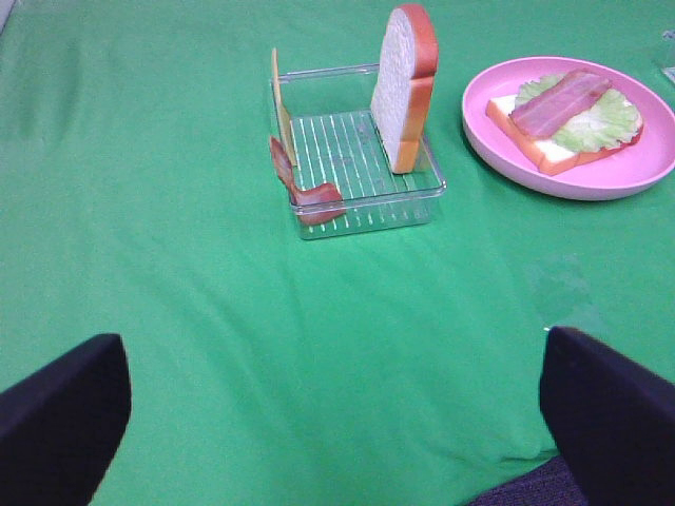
Q1. left or right of the jaws: the bread slice located at [408, 55]
A1. right

Q2. by how far is the bread slice located at [408, 55] above or below the gripper axis in the wrist cam image
Roughly is fine.
A2. up by 54mm

Q3. In gripper-forward terms, how far away is the bread slice located at [408, 55] from the tips? Roughly is fine.
A3. 365mm

